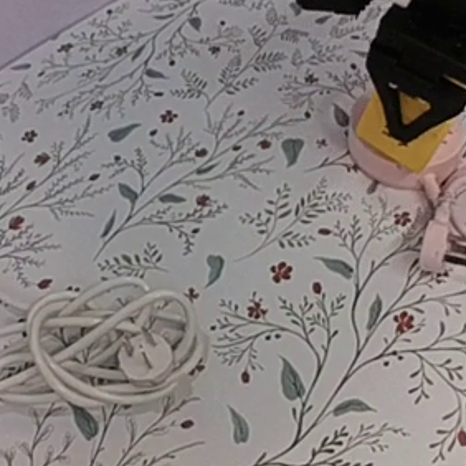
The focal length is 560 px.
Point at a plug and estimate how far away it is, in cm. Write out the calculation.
Location: (147, 357)
Opposite edges: (128, 378), (165, 340)
Span in the image = sqrt((165 - 128)**2 + (378 - 340)**2) = 53 px
Actual span ~ 3.2 cm
Distance from the camera = focal length * actual span / span in the image = 560 * 3.2 / 53 = 33.8 cm
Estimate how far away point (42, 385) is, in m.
0.369
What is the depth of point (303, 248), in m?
0.417
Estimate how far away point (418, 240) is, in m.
0.407
